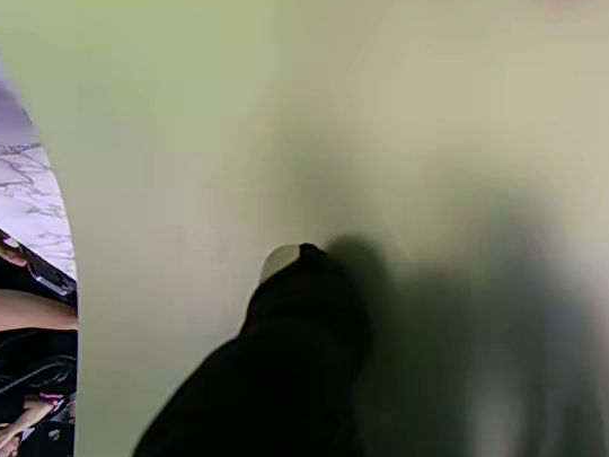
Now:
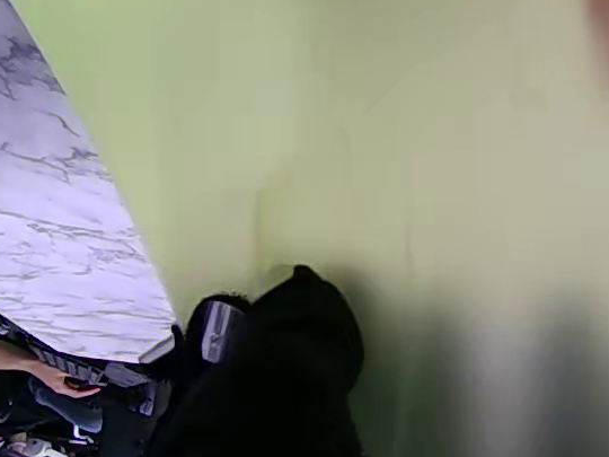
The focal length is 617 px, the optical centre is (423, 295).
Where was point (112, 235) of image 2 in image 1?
hidden
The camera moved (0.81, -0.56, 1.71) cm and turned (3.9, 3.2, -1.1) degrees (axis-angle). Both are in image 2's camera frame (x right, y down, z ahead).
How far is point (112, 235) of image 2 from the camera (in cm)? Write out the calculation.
Match in image 1: hidden, so can't triangulate
Depth ~ 41.2 cm
